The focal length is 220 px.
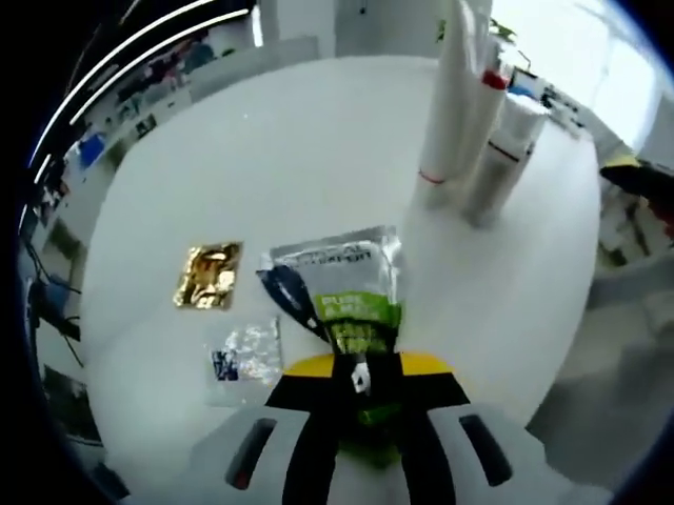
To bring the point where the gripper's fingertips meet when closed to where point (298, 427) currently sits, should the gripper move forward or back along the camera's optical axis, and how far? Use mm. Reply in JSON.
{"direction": "back", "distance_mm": 72}

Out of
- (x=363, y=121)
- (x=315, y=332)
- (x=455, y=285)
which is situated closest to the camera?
(x=315, y=332)

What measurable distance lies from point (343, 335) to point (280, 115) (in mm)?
390

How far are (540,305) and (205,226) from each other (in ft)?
1.093

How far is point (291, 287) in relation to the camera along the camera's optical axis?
0.140 m

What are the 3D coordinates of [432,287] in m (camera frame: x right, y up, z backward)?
(0.055, -0.021, -0.158)

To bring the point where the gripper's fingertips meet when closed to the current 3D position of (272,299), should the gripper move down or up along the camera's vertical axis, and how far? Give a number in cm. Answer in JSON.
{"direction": "up", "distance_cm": 2.1}

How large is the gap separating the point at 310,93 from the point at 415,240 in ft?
1.446

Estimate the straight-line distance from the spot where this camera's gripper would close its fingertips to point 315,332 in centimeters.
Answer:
2.9

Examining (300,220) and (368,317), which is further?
(300,220)

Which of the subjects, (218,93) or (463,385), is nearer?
(463,385)

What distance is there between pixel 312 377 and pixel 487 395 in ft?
0.403

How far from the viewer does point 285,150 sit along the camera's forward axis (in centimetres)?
25.3

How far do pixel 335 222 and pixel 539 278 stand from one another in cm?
20.0

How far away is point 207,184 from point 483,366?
1.135 ft

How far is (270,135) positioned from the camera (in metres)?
0.283

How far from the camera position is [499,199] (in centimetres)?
15.6

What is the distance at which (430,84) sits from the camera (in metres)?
0.459

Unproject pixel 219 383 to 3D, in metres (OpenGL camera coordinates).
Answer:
(-0.100, -0.090, -0.119)

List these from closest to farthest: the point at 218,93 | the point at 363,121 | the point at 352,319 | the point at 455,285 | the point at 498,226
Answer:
the point at 352,319 < the point at 455,285 < the point at 498,226 < the point at 363,121 < the point at 218,93

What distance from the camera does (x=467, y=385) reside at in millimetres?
121

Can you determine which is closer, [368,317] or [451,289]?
[368,317]

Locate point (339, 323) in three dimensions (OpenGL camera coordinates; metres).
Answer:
(-0.009, -0.033, -0.112)

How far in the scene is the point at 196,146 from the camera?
0.296 m

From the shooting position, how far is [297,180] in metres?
0.221

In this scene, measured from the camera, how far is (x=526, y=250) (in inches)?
6.91

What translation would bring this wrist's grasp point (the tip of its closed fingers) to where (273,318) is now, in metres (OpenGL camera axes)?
(-0.058, 0.008, -0.023)
